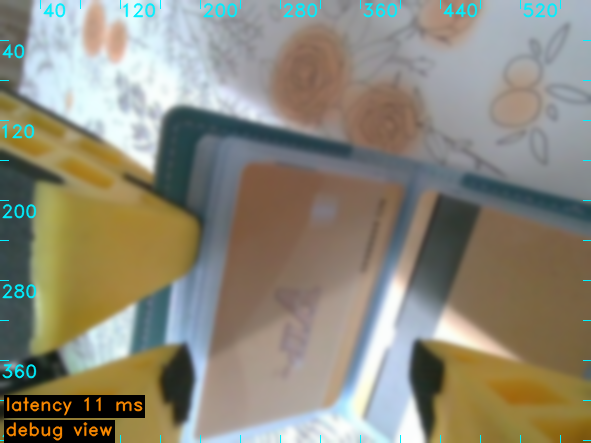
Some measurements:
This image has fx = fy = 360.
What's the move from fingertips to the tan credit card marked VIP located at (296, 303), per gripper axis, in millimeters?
Left by 2mm, up by 2mm, forward by 21mm.

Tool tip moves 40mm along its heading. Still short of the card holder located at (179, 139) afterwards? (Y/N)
N.

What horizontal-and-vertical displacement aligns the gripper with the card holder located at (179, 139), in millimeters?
Left by 29mm, up by 53mm.

